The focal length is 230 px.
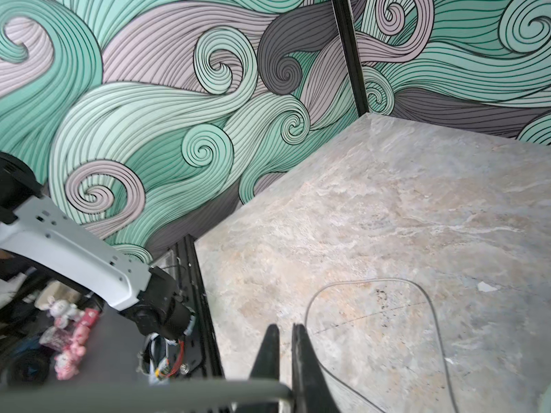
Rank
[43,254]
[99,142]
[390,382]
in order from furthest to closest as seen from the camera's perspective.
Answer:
[99,142], [43,254], [390,382]

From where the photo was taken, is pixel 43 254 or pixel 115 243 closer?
pixel 43 254

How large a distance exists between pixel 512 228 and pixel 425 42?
17.32 inches

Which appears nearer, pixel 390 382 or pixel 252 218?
pixel 390 382

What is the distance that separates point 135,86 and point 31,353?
655mm

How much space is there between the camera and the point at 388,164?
57.8 cm

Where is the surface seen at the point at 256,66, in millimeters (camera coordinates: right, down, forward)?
(-53, -369, 652)

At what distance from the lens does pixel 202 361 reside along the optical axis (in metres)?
0.436

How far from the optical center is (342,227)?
1.663 feet

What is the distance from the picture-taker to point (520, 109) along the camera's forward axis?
1.460 ft

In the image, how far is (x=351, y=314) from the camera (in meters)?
0.379

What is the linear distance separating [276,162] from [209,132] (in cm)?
23.9

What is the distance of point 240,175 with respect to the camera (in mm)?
766

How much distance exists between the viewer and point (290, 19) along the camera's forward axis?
25.07 inches

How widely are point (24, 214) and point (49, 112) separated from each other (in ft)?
1.168

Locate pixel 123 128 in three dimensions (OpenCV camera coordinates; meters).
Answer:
(-0.379, -0.183, 0.592)

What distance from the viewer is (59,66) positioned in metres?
0.504

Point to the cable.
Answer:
[123,391]
